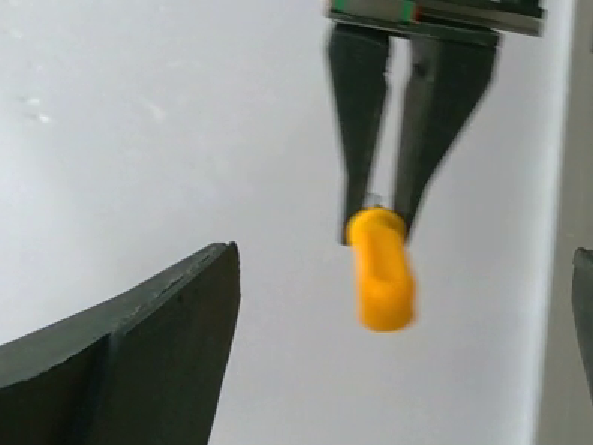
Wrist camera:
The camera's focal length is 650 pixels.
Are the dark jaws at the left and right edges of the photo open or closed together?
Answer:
Open, spread apart
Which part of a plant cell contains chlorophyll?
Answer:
The chloroplasts contain chlorophyll.
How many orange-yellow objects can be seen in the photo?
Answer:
There is one orange-yellow object.
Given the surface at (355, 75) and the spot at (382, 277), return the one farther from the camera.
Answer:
the surface at (355, 75)
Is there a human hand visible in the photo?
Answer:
No, there is no human hand in view.
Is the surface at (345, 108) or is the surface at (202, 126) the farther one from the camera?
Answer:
the surface at (202, 126)
